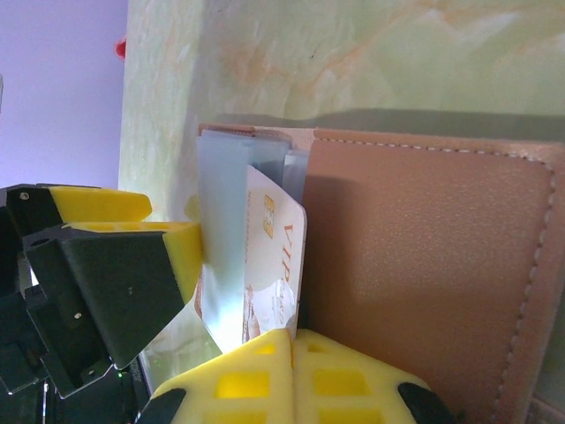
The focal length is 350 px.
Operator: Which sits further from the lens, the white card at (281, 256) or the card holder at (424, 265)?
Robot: The white card, it's more distant.
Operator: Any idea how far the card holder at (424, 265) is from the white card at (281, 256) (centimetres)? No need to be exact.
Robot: Somewhere around 4 centimetres.
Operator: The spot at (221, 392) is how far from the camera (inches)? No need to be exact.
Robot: 3 inches.
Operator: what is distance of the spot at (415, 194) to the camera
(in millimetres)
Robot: I'd say 70 millimetres.
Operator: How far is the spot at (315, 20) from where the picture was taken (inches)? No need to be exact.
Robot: Depth: 4 inches.
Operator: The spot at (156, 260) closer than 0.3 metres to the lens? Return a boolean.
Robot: True
